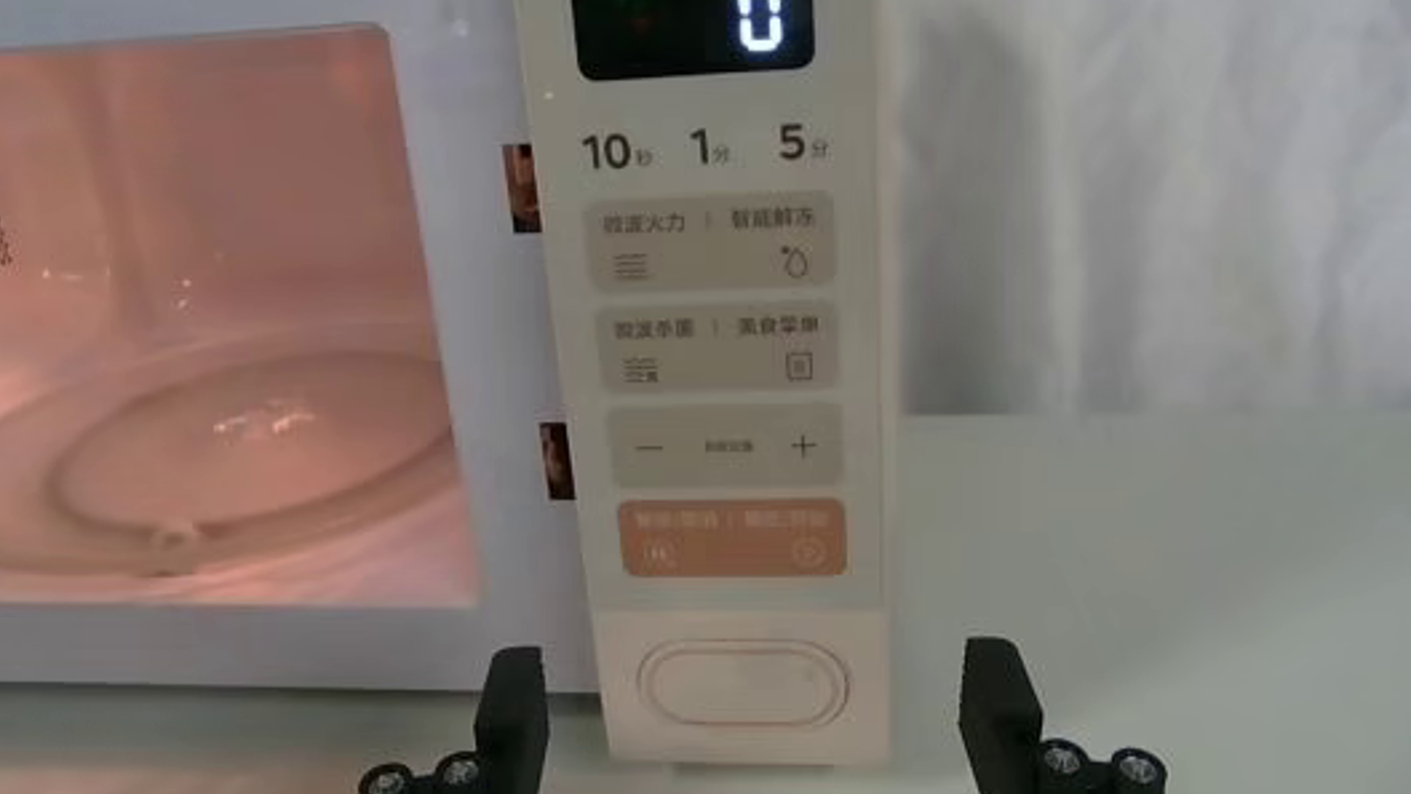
Taking its longest dimension, the button @ column 696, row 680 measures about 56 millimeters.
The image puts the button @ column 696, row 680 at a depth of 289 millimeters.
